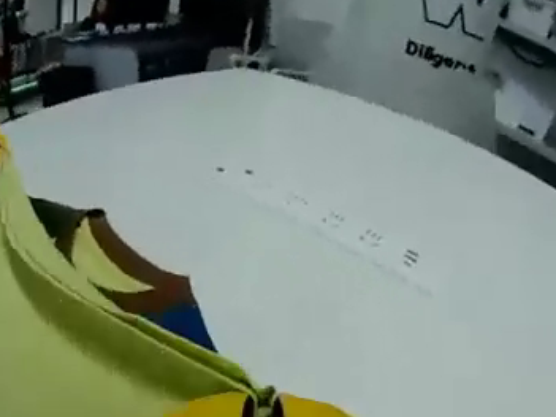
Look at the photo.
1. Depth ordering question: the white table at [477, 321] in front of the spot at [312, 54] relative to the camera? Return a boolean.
true
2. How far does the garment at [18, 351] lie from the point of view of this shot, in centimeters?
14.1
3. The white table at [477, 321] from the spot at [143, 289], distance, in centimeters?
26.6
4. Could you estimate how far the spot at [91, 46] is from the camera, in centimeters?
195.9
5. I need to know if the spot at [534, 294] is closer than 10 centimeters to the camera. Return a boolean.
false
